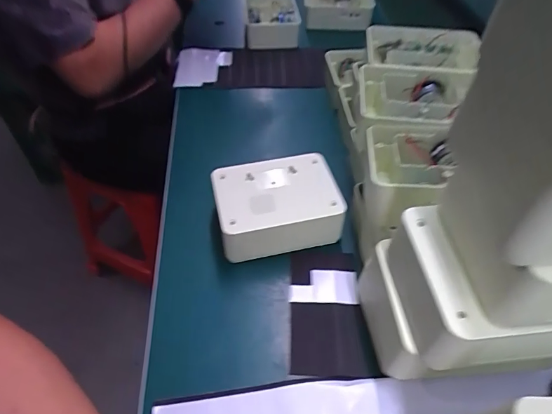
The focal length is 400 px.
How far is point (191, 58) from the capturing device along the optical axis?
805 mm

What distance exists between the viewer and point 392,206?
34.9 cm

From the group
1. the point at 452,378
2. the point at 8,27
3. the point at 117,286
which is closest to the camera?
the point at 452,378

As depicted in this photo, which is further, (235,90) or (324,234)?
(235,90)

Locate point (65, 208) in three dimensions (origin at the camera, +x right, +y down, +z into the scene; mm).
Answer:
(-748, 6, 1409)

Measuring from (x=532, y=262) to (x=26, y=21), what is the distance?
637 mm

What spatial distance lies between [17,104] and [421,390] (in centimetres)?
128.3

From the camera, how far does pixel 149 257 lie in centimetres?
106.0

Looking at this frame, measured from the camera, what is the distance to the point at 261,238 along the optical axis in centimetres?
43.6

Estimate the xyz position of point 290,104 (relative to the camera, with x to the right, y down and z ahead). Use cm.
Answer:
(2.4, -17.5, 68.0)

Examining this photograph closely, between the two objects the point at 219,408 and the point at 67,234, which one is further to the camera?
the point at 67,234

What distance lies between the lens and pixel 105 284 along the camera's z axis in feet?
4.609

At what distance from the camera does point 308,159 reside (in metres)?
0.493

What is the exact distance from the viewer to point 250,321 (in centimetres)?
41.1

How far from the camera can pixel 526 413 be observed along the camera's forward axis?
0.665 ft

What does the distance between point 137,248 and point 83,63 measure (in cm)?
68.4

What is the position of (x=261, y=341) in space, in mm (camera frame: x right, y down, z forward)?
(-14, 134, 396)

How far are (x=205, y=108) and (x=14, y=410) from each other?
0.553m

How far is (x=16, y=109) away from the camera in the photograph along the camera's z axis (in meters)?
1.180

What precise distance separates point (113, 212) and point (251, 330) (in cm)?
90.8

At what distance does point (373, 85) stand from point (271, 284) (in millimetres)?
269

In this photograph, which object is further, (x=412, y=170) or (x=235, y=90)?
(x=235, y=90)

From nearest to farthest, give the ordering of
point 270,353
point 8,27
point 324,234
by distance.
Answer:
point 270,353
point 324,234
point 8,27
